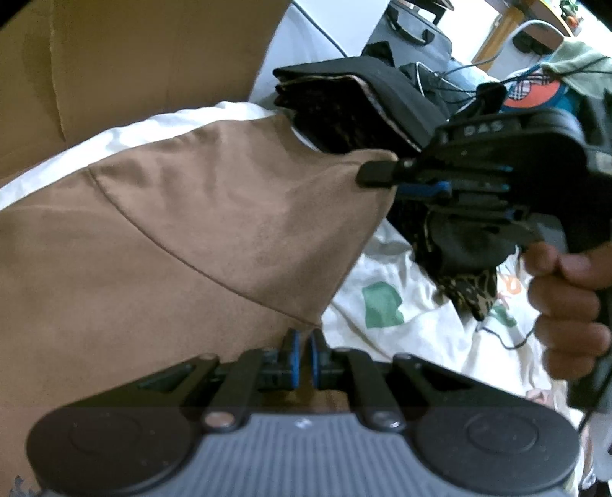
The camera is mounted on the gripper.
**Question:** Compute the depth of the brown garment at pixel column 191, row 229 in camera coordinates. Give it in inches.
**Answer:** about 7 inches

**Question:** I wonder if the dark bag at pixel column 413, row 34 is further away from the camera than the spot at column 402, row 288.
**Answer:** yes

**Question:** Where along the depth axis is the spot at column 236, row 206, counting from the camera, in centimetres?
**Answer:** about 20 centimetres

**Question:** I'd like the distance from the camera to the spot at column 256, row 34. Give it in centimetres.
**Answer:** about 21 centimetres

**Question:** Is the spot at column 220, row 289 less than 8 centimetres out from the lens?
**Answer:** no

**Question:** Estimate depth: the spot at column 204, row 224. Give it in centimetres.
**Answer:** about 18 centimetres

